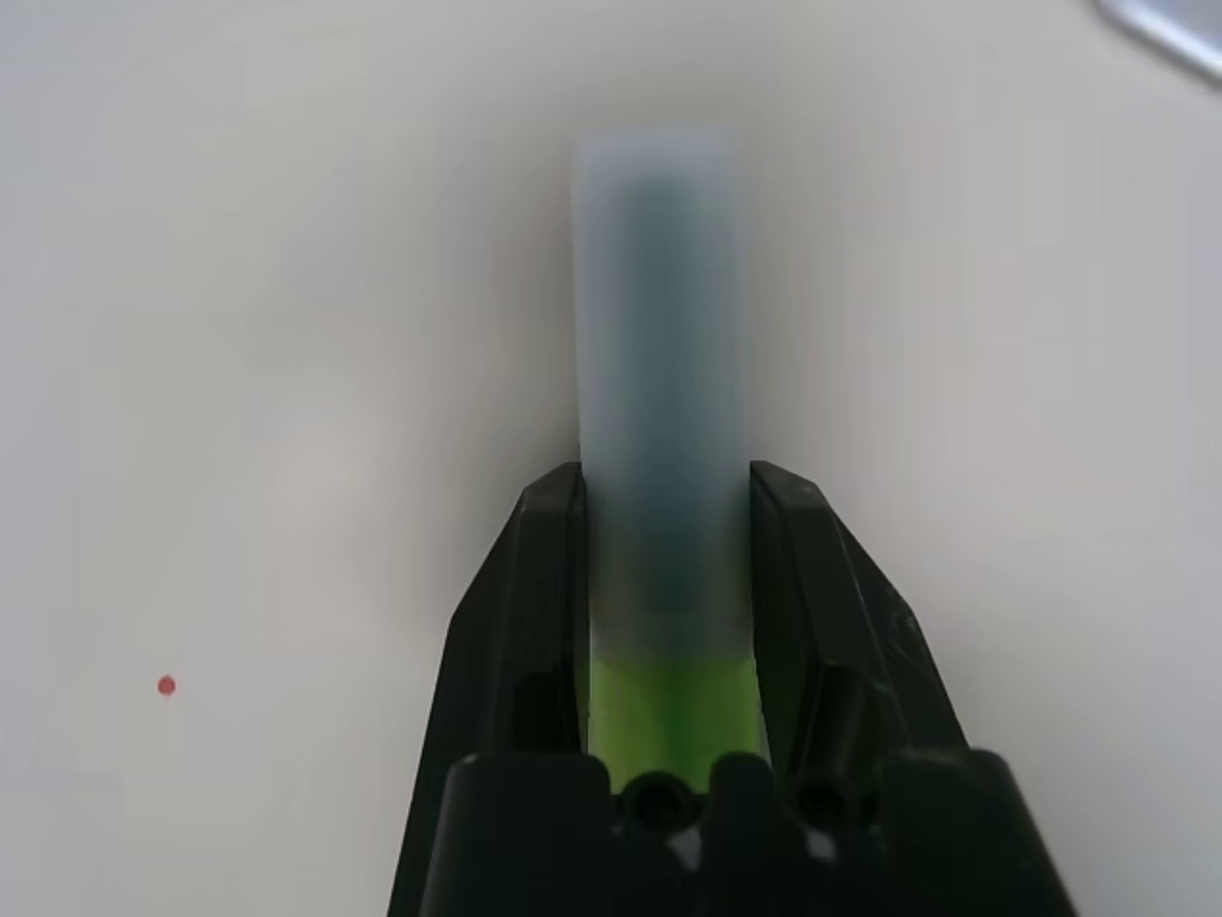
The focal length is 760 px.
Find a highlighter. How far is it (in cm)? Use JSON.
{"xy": [657, 413], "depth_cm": 11.1}
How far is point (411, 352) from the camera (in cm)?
15.0
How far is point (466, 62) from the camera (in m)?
0.146
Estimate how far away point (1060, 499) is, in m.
0.131
